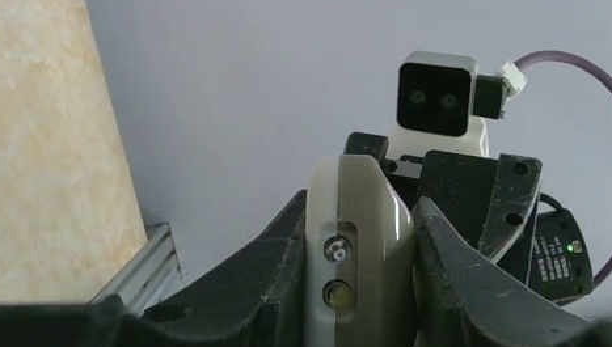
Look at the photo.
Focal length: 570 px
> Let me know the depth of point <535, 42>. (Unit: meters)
0.774
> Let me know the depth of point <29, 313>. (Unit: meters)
0.037
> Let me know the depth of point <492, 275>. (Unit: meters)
0.091
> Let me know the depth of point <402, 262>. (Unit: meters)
0.108
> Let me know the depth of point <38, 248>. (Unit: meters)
0.570
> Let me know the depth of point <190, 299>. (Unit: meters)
0.084
